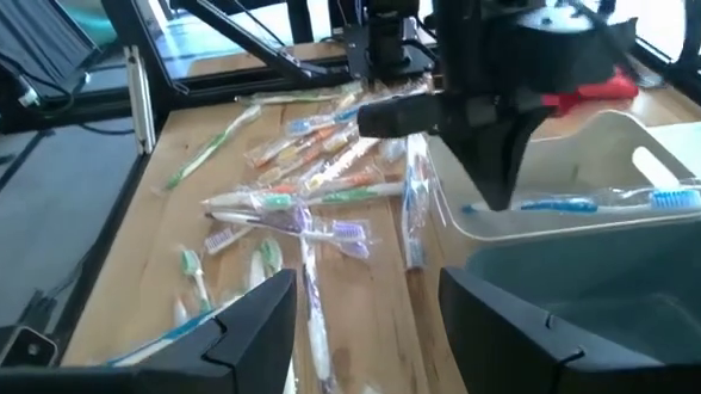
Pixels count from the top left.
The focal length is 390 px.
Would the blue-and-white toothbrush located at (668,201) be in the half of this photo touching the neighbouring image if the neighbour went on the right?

yes

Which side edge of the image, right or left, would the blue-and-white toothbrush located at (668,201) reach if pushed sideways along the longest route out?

left

